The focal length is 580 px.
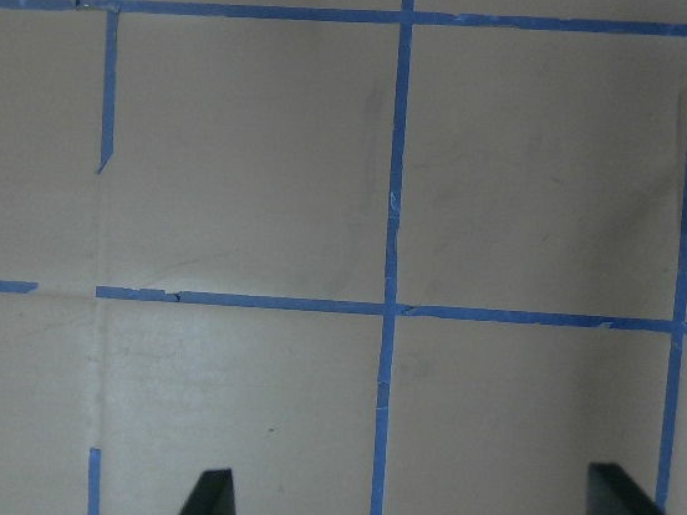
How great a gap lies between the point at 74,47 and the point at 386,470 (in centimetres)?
44.3

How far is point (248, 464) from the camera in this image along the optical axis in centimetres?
49.8

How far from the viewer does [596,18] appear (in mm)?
463

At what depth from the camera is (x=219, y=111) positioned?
1.602 feet

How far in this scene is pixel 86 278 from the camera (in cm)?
50.2

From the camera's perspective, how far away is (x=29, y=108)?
0.499 m

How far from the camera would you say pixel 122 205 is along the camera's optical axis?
1.631 feet

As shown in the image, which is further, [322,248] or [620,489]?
[322,248]

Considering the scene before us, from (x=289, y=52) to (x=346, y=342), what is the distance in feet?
0.804

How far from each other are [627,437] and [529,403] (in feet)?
0.285

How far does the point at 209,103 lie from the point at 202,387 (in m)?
0.240

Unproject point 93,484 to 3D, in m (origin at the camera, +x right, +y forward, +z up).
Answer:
(-0.218, 0.508, -0.199)

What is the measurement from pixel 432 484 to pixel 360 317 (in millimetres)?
156

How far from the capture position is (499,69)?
18.51 inches

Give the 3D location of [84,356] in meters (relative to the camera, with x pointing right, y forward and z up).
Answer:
(-0.223, 0.505, -0.085)

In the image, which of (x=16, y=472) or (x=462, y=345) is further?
(x=16, y=472)

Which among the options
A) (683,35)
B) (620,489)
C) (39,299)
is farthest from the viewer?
(39,299)

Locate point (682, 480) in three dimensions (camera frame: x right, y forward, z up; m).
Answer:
(0.285, 0.471, -0.188)

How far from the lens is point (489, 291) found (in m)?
0.477

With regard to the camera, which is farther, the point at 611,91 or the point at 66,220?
the point at 66,220

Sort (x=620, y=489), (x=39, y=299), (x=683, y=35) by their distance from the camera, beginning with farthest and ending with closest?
(x=39, y=299) > (x=683, y=35) > (x=620, y=489)

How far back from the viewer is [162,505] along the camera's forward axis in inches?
19.87

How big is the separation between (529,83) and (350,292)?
0.738 ft
